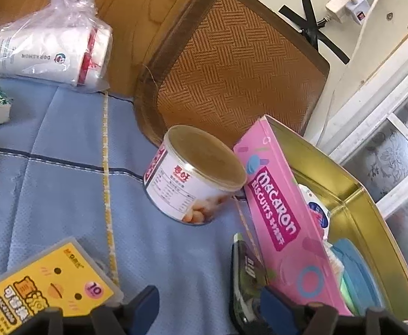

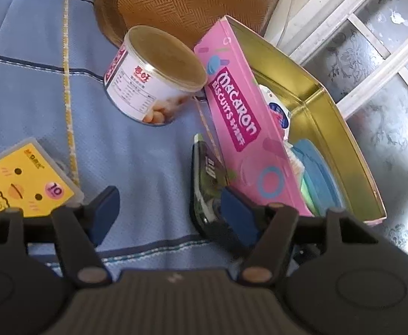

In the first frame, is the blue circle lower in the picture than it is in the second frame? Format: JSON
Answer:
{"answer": "yes"}
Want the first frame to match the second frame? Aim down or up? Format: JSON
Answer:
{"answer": "down"}
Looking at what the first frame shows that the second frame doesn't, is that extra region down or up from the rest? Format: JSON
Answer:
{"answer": "up"}
